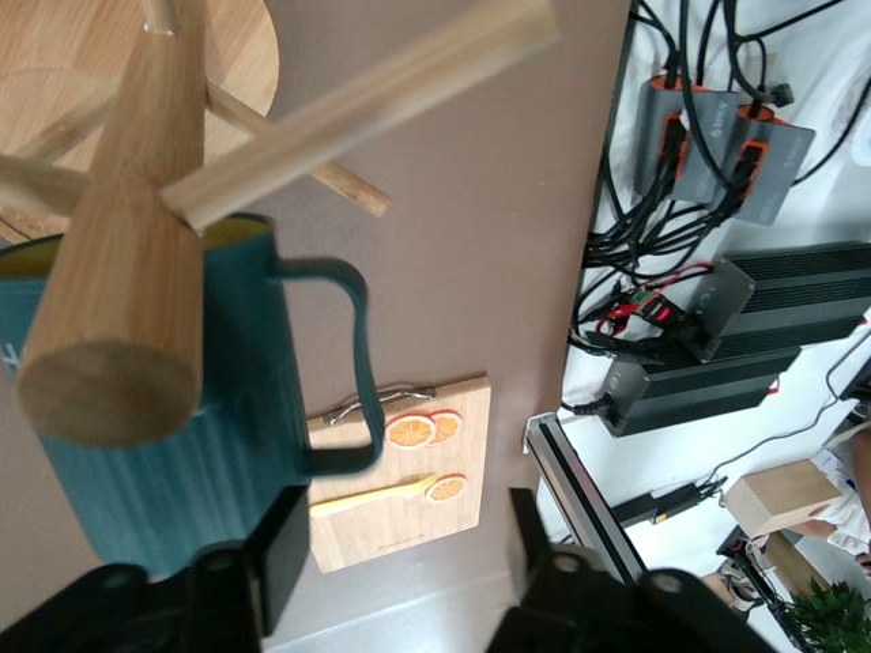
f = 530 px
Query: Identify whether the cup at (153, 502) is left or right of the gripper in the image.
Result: left
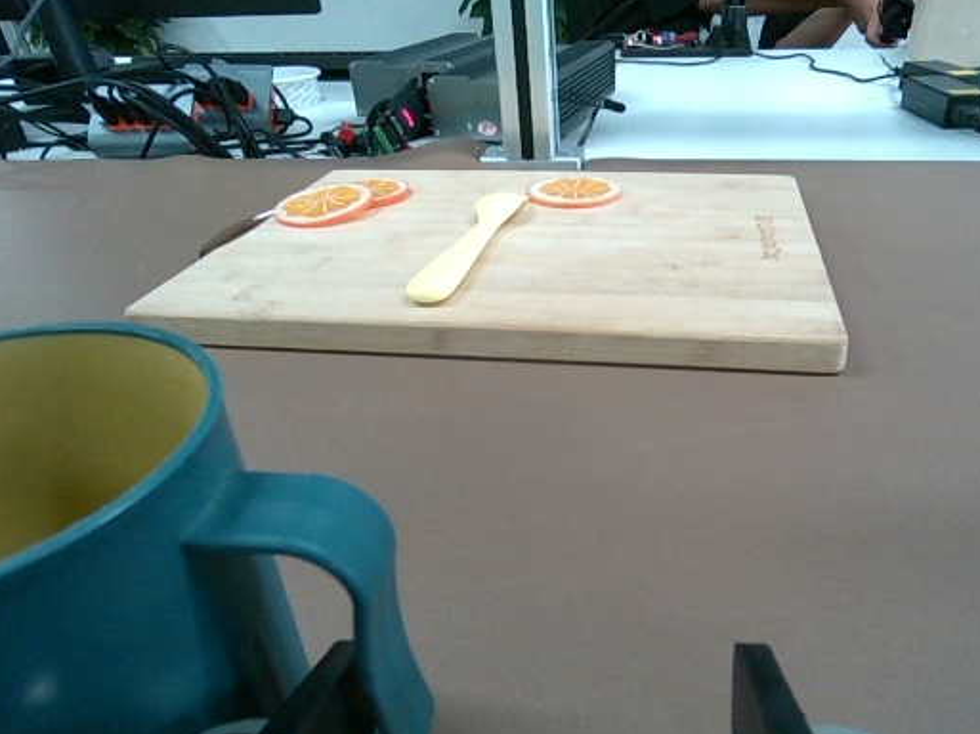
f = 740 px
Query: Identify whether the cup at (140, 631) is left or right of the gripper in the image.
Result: left
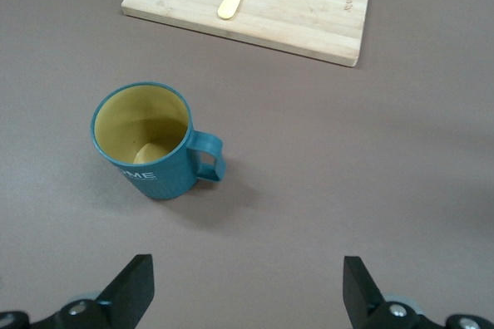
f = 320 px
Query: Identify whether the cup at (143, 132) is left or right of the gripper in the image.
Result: left
